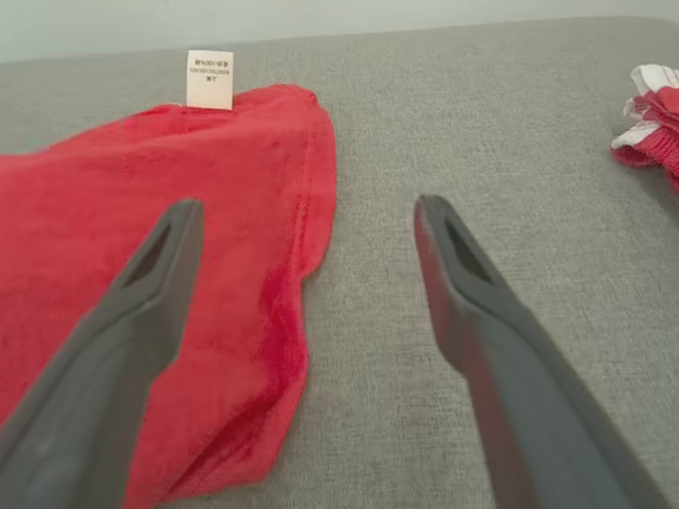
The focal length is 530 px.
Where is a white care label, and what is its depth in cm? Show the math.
Location: (209, 63)
Edges: (209, 107), (211, 50)
Apparent size = √((211 - 209)² + (107 - 50)²) = 57 px
True size ≈ 3.0 cm
Depth = focal length · true size / apparent size = 530 · 3.0 / 57 = 27.9 cm
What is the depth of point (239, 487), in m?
0.176
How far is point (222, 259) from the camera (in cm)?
21.2
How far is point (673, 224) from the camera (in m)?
0.244
